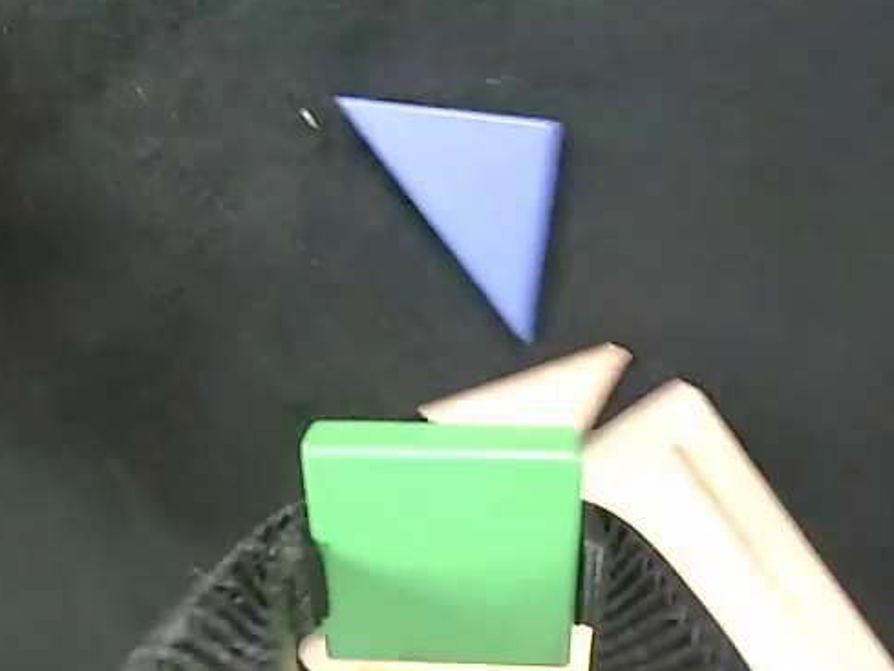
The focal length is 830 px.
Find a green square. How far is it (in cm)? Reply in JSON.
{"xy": [443, 525], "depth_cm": 11.6}
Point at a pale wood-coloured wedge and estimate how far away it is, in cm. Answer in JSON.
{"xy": [666, 467], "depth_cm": 20.8}
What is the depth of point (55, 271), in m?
0.197
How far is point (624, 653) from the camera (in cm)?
9.7
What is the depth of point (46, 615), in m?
0.218
